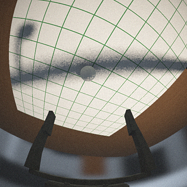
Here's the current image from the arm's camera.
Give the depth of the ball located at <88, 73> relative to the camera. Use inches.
8.4 inches.
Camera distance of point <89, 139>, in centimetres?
223.6 centimetres.
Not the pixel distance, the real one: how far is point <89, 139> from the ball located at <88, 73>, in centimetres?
237.8 centimetres.
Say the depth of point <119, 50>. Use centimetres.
20.9 centimetres.
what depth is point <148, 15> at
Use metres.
0.139 metres.
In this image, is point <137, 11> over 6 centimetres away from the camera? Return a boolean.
True
